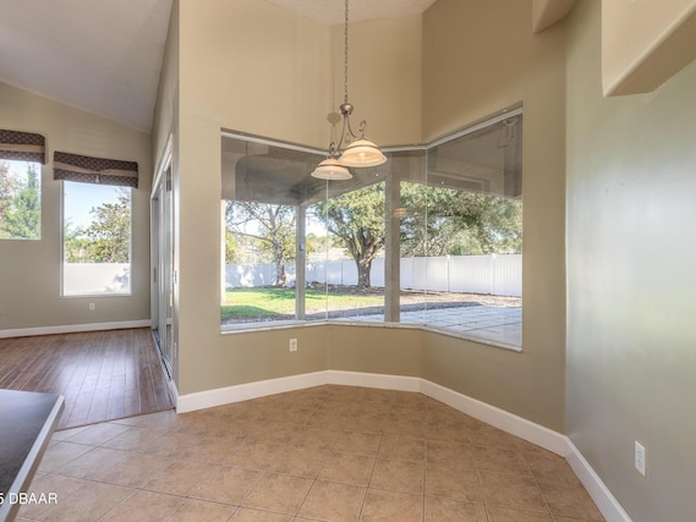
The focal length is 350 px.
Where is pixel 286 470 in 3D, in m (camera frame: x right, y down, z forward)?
(-0.37, 1.28, 2.15)

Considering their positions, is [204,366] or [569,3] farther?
[204,366]

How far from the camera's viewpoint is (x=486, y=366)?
281 centimetres

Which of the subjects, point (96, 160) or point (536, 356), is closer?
point (536, 356)

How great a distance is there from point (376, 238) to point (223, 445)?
2.32 metres

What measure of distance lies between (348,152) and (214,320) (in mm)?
1877

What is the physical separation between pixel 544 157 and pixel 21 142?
7.24 meters

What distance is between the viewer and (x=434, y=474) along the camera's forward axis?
2106 millimetres

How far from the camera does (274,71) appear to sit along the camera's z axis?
3400 mm

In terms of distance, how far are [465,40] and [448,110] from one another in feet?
1.84

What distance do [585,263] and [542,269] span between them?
0.41 metres

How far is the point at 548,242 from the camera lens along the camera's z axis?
2.43 m

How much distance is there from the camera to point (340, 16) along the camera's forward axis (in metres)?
3.54

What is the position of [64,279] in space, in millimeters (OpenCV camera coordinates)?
(-4776, 310, 5971)

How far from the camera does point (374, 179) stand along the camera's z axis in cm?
372

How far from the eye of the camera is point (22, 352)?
186 inches

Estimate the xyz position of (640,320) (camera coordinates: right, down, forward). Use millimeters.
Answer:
(1298, 266, 1548)

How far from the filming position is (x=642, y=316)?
5.03 ft

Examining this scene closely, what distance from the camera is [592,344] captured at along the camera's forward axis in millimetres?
1961

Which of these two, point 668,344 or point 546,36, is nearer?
point 668,344

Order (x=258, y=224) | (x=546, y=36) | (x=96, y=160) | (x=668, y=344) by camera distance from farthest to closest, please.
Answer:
(x=96, y=160) → (x=258, y=224) → (x=546, y=36) → (x=668, y=344)

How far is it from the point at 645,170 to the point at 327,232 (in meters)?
2.79

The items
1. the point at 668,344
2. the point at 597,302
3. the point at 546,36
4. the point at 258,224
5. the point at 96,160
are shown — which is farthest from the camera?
the point at 96,160
